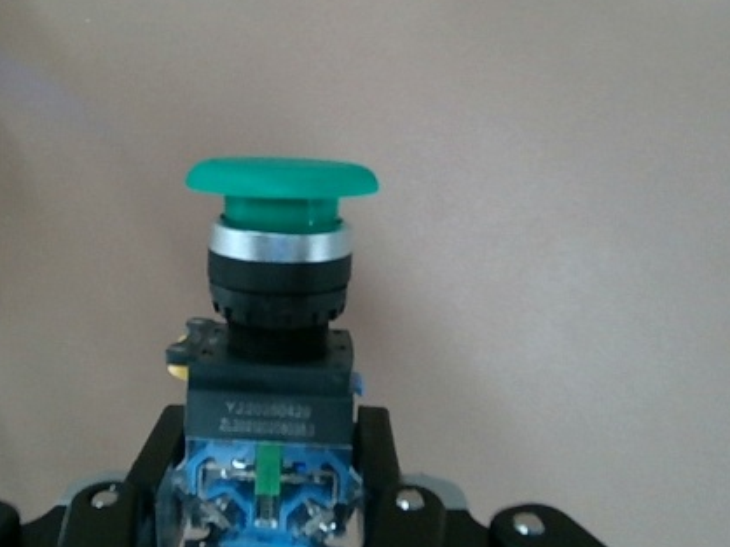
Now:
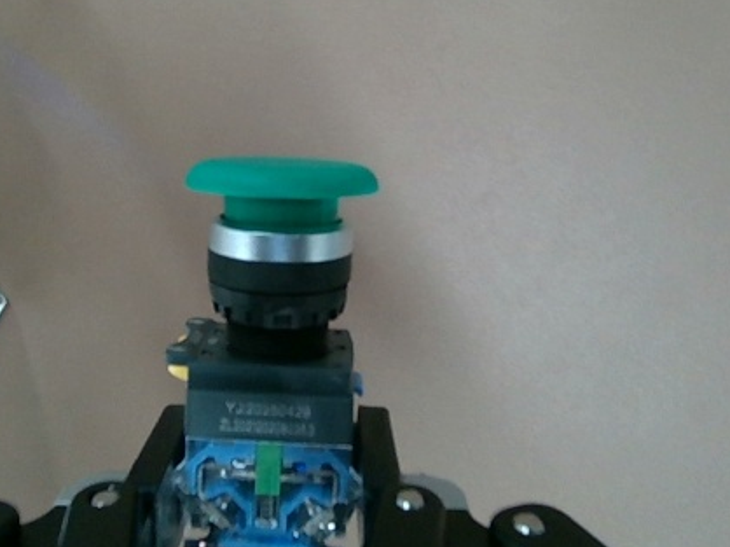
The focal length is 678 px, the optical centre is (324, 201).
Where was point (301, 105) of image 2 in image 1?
[205, 111]
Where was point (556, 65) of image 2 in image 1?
[419, 50]
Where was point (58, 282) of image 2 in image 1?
[7, 292]
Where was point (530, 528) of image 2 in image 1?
on the gripper
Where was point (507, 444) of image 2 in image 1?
[416, 391]
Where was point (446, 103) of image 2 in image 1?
[329, 94]
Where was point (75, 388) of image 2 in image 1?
[29, 387]
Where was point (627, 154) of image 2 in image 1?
[489, 119]
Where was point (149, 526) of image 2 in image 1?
on the gripper
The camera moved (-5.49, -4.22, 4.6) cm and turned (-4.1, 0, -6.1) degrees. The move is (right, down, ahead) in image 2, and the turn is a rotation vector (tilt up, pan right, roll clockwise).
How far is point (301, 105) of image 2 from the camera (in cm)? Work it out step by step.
Match in image 1: (205, 111)
Lens distortion: small
Corrected for the turn = (205, 111) rotated by (4.1, 0, 6.1) degrees = (216, 49)
Shift in x = 216 - 301 = -85 px
Pixels from centre = 216 - 324 = -108 px
Depth = (focal length * move right - pixels from centre * move ahead) / shift = (678 * (-5.49) - (-108) * 4.6) / (-85) = (-3722.22 - (-496.8)) / (-85) = -3225.42 / (-85) = 37.9 cm
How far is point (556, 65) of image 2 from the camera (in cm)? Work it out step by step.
Match in image 1: (419, 50)
Lens distortion: small
Corrected for the turn = (419, 50) rotated by (4.1, 0, 6.1) degrees = (439, 10)
Shift in x = 439 - 556 = -117 px
Pixels from centre = 439 - 324 = 115 px
Depth = (focal length * move right - pixels from centre * move ahead) / shift = (678 * (-5.49) - 115 * 4.6) / (-117) = (-3722.22 - 529) / (-117) = -4251.22 / (-117) = 36.3 cm
